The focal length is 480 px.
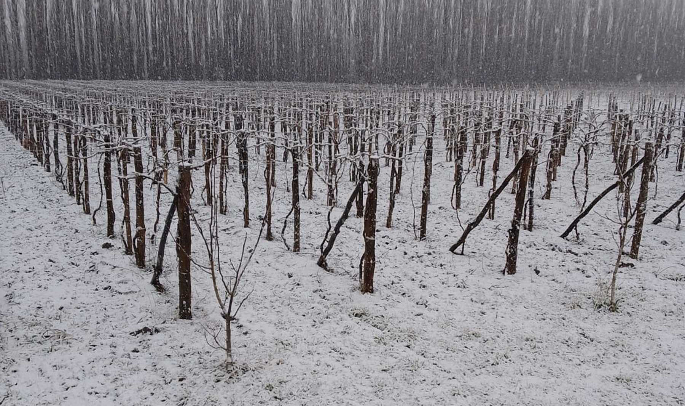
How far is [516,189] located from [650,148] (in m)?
3.20

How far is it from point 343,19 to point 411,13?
551cm

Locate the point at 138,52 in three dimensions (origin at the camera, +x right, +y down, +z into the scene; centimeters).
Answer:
(-1766, -1300, 4150)

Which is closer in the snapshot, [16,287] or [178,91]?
[16,287]

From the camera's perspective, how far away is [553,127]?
27.4ft

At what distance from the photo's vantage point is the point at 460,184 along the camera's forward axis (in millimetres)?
7871

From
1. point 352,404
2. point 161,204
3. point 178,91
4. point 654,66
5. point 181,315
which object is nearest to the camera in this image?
point 352,404

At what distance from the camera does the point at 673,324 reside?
15.1 feet

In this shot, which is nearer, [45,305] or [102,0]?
[45,305]

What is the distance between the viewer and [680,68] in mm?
35906

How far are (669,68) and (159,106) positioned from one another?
1449 inches

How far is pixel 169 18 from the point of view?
135 feet

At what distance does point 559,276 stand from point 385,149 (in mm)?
5089

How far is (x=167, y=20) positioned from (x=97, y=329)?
42.7 m

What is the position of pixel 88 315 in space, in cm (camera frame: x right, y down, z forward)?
(-243, 107, 459)

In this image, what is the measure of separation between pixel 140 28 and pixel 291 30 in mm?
13612

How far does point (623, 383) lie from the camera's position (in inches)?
149

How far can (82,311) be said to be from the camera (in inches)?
183

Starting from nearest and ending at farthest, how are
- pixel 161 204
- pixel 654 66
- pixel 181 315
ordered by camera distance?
pixel 181 315, pixel 161 204, pixel 654 66

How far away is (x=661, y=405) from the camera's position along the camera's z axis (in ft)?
11.7

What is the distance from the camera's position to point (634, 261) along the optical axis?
5824 mm

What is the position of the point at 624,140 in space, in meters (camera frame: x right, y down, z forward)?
(5.62, -1.24, 9.57)

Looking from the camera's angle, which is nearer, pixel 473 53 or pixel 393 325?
pixel 393 325
